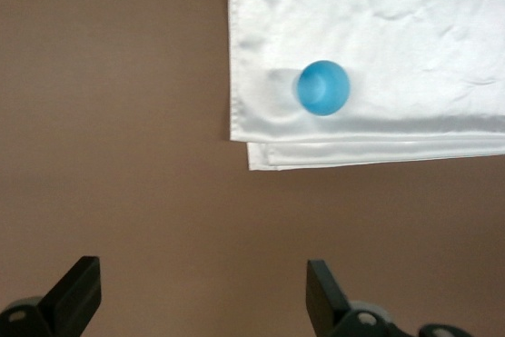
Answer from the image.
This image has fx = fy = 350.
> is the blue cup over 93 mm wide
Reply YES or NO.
NO
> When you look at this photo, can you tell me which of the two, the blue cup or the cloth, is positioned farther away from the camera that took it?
the cloth
